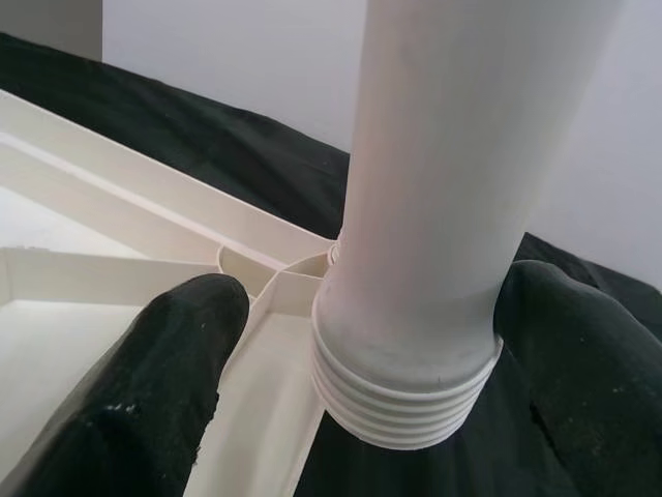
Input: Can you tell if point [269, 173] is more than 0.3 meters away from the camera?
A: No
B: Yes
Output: B
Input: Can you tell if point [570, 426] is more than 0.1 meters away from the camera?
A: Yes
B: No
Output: B
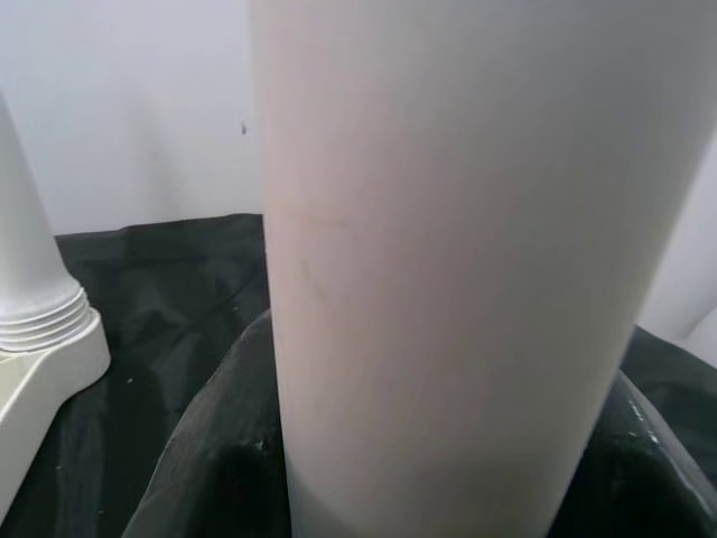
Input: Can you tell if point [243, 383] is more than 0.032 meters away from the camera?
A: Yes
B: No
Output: A
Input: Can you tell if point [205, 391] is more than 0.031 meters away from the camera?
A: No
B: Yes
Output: B
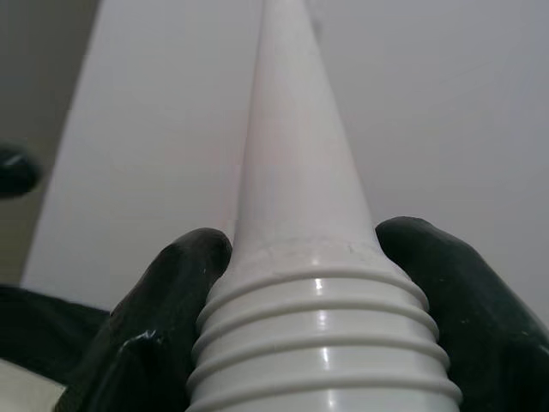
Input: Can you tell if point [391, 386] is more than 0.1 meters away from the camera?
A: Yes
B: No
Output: B
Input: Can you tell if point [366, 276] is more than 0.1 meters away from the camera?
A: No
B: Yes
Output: A
